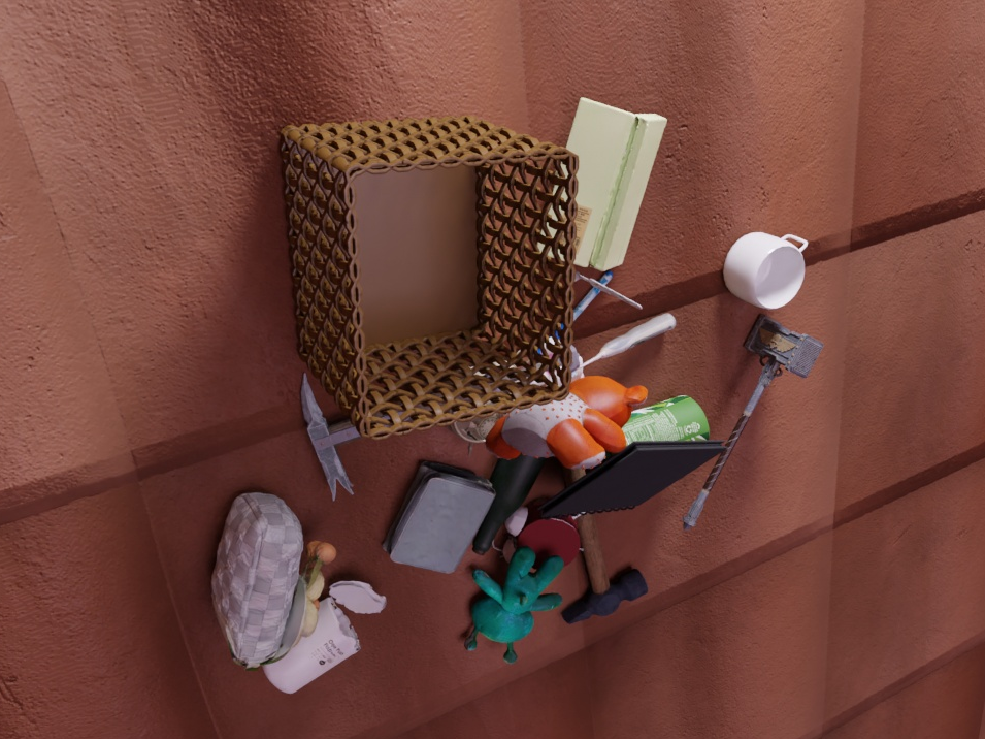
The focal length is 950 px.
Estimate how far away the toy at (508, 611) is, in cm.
124.5
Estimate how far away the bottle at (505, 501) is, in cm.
119.9
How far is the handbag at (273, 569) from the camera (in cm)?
104.3
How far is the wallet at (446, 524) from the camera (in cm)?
116.3
